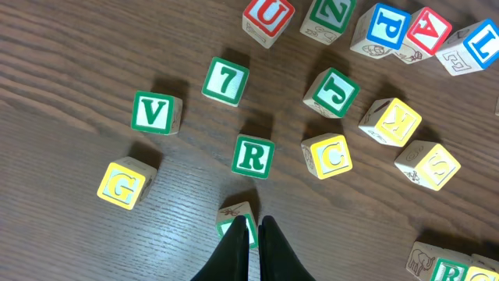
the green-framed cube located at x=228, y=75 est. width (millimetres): 30
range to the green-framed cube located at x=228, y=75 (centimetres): 19.3
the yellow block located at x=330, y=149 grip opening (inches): 1.2
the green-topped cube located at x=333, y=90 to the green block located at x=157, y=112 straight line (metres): 0.137
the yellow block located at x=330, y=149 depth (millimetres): 202
